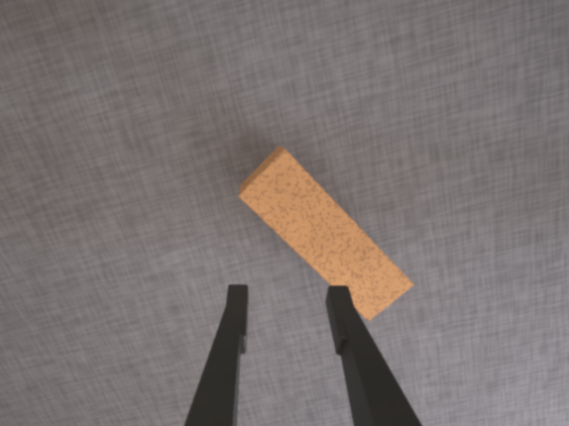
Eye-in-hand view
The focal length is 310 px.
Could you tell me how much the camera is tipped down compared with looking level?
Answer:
75 degrees
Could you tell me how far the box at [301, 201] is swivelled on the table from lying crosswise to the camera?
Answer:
46 degrees
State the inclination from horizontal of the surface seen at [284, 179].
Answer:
0 degrees
